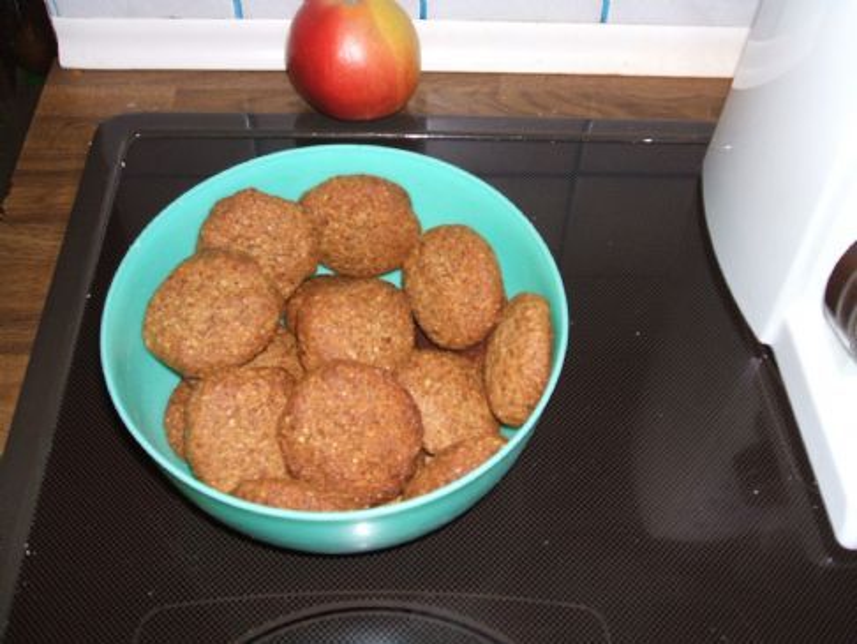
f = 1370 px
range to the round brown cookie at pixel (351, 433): 73 centimeters
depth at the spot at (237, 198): 82 centimeters
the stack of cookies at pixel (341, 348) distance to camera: 78 centimeters
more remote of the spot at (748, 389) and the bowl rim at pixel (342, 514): the spot at (748, 389)
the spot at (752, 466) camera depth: 82 centimeters
